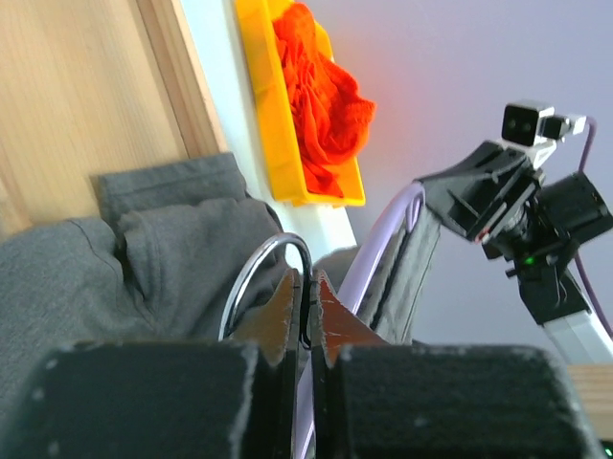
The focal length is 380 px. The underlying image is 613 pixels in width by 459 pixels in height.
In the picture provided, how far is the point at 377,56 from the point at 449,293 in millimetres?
525

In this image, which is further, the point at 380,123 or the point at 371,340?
the point at 380,123

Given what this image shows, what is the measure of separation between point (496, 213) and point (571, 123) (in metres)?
0.120

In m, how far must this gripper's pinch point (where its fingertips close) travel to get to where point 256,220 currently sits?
0.275

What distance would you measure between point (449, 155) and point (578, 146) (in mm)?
220

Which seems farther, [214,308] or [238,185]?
[238,185]

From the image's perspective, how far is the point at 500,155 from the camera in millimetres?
385

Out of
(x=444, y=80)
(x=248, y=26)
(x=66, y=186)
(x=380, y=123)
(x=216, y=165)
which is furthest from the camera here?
(x=380, y=123)

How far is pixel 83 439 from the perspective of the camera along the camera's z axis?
1.20 inches

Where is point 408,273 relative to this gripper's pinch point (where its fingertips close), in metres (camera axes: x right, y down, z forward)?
(0.085, 0.017, 0.166)

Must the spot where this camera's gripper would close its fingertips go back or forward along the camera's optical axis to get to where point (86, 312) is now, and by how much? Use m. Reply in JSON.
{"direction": "forward", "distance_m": 0.110}

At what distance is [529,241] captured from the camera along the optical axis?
1.405ft

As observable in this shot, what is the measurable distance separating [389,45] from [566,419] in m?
0.814

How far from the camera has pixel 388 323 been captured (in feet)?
0.946

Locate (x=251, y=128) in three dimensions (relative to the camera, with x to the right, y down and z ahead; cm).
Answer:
(-8.8, -15.7, 56.6)

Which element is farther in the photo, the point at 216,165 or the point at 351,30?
the point at 351,30

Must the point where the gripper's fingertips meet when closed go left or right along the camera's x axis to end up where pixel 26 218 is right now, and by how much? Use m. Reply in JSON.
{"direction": "left", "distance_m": 0.180}

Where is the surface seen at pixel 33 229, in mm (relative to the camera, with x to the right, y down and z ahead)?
(-178, -2, 238)

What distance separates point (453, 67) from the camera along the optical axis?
2.303 ft

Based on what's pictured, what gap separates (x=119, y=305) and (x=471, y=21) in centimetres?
72.9

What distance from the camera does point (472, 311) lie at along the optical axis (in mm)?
818

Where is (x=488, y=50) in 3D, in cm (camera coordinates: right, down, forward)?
(32.5, -33.0, 67.1)

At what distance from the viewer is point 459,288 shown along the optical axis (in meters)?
0.816

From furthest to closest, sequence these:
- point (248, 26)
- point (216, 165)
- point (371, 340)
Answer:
point (248, 26)
point (216, 165)
point (371, 340)

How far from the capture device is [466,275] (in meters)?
0.802

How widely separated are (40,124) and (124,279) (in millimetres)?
144

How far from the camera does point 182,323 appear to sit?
0.325m
